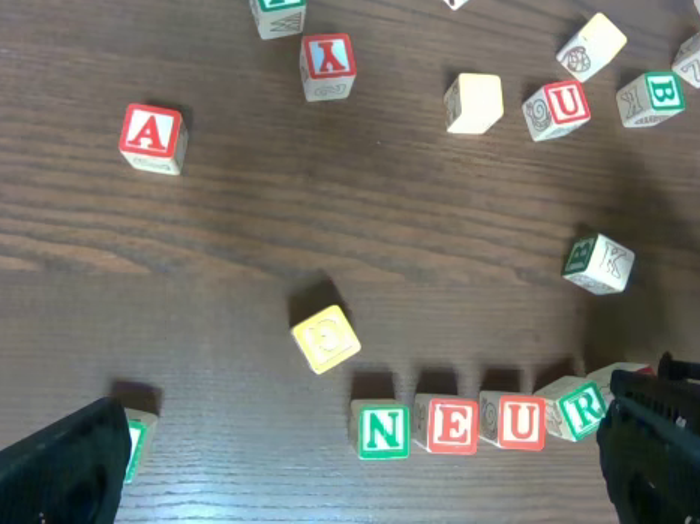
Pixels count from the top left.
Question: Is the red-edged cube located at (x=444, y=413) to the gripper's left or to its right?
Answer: right

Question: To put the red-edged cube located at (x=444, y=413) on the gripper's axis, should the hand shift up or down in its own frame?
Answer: down

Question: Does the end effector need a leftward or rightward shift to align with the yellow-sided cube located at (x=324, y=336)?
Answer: left

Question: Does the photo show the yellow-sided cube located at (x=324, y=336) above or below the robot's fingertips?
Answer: above

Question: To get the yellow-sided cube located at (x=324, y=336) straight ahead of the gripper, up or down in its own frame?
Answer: down

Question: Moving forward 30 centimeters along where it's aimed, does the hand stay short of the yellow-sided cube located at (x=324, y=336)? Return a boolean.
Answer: false

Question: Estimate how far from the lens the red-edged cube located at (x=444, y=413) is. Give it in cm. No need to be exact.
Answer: 28 centimeters

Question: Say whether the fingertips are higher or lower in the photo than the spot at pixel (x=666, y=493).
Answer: higher

